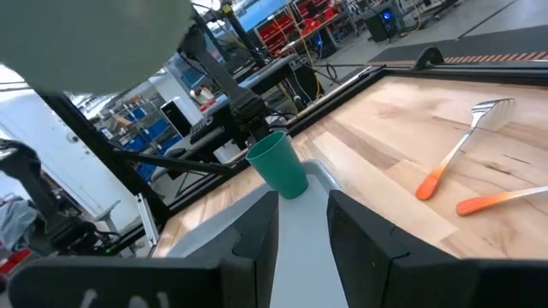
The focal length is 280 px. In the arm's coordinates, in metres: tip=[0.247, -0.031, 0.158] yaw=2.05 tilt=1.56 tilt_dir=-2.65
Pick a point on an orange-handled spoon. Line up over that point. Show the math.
Orange-handled spoon: at (474, 204)
Going straight down, the gripper lands: below the picture
Error right in the picture ~ 0.108 m
Error up in the picture ~ 0.143 m
Picture right, in the arm's axes = (cos(yaw), sin(yaw)) = (cos(2.05), sin(2.05)) = (-0.461, 0.887)
Picture up, in the arm's axes = (-sin(yaw), cos(yaw)) = (-0.887, -0.461)
Move = error right * picture right + error up * picture up = 0.108 * (-0.461, 0.887) + 0.143 * (-0.887, -0.461) = (-0.177, 0.030) m
Goal = tip + move = (0.247, -0.031) + (-0.177, 0.030) = (0.070, -0.001) m
Length of the move = sqrt((-0.177)**2 + 0.030**2) = 0.180 m
Lined up already (within 0.02 m)? 0.180 >= 0.02, so no
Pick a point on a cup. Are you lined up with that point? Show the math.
Cup: at (271, 156)
Going straight down, the gripper lands: below the picture
Error right in the picture ~ -0.078 m
Error up in the picture ~ 0.325 m
Picture right, in the arm's axes = (cos(yaw), sin(yaw)) = (cos(2.05), sin(2.05)) = (-0.461, 0.887)
Picture up, in the arm's axes = (-sin(yaw), cos(yaw)) = (-0.887, -0.461)
Move = error right * picture right + error up * picture up = -0.078 * (-0.461, 0.887) + 0.325 * (-0.887, -0.461) = (-0.252, -0.219) m
Goal = tip + move = (0.247, -0.031) + (-0.252, -0.219) = (-0.005, -0.250) m
Length of the move = sqrt((-0.252)**2 + (-0.219)**2) = 0.334 m
Lined up (within 0.02 m)? 0.334 >= 0.02, so no
